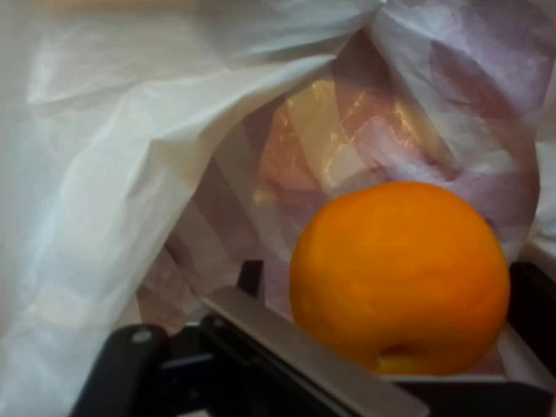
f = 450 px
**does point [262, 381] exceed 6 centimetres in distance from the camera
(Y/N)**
Y

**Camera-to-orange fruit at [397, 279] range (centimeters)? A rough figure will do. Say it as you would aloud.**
twelve centimetres

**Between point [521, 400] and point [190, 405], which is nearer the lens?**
point [521, 400]

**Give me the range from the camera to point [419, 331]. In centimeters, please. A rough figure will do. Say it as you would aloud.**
twelve centimetres

